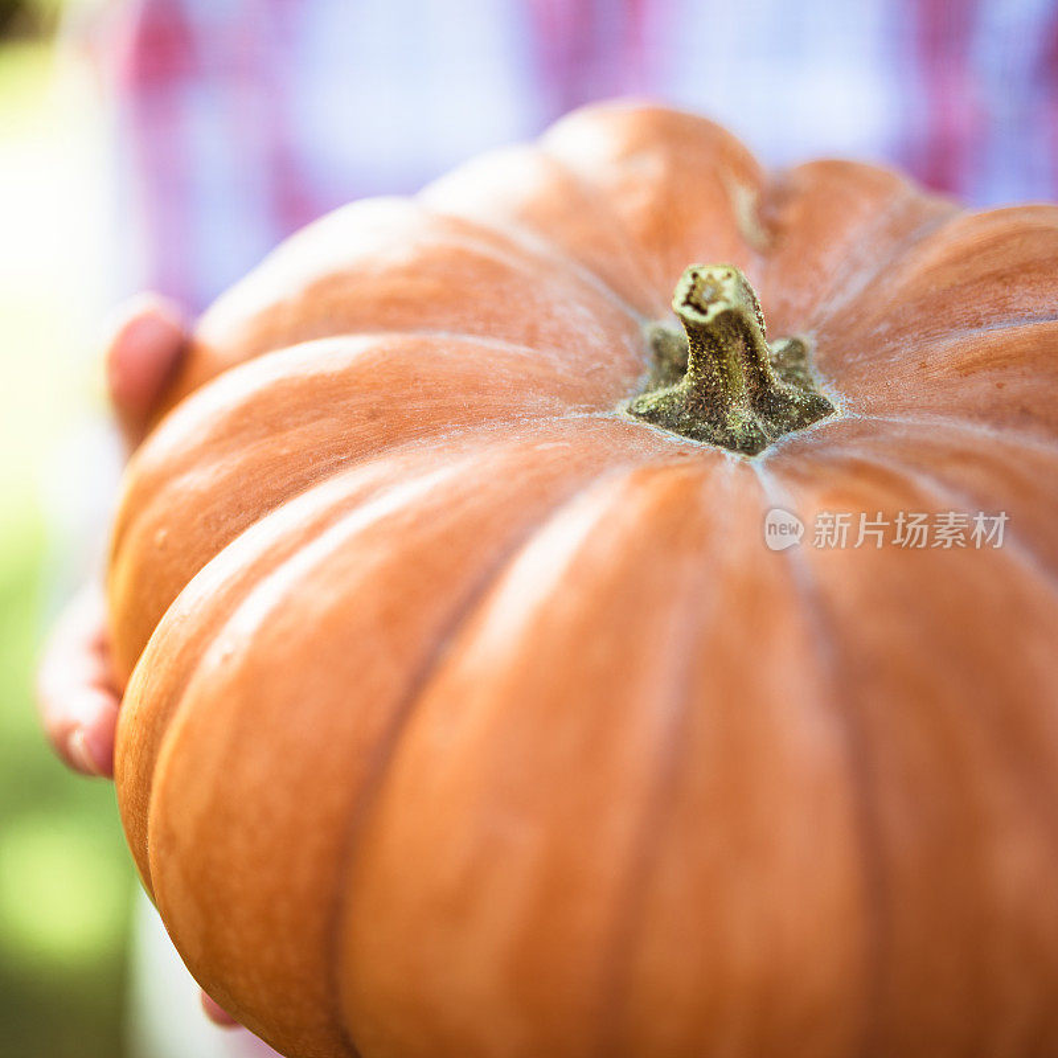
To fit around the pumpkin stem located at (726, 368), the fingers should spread 4.2 cm.
